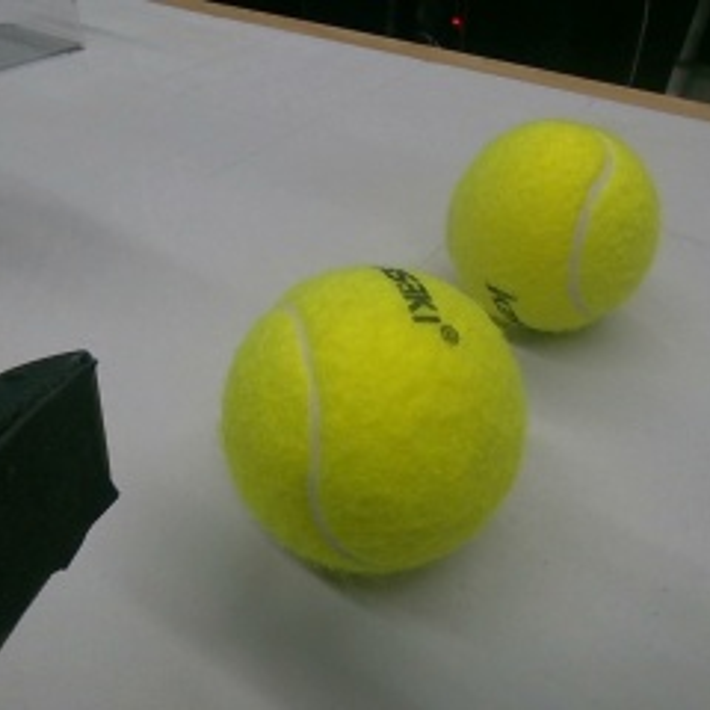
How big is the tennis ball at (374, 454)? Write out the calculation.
Physical size ≈ 6.2 cm
Edge pixels: (374, 267), (374, 572)
Apparent size = 572 - 267 = 305 px
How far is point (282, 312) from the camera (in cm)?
12.9
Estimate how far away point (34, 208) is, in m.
0.275
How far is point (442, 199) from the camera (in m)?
0.291
